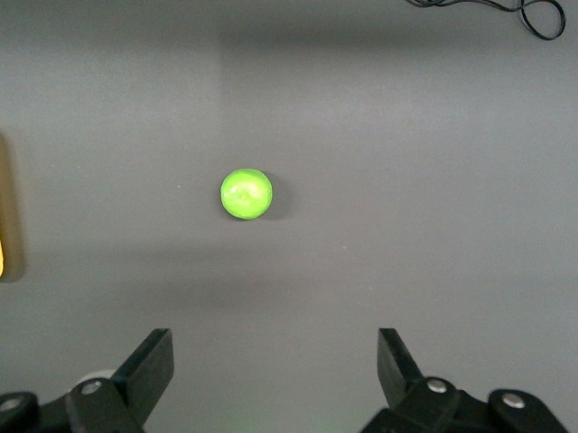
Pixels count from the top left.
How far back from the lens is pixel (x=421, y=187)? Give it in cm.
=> 57.0 cm.
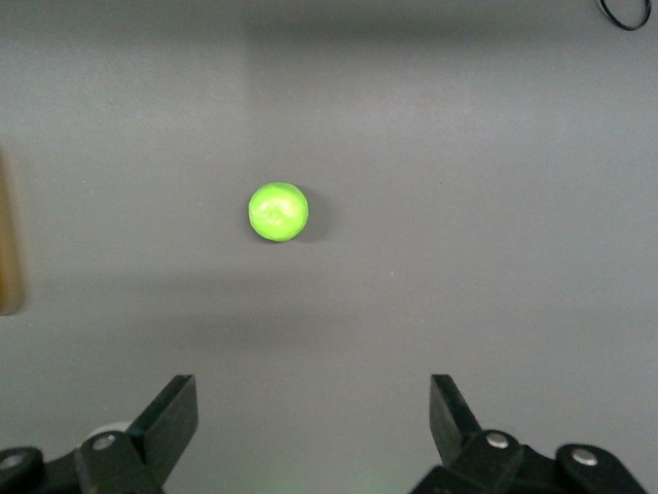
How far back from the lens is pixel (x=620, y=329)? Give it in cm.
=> 60.0 cm.
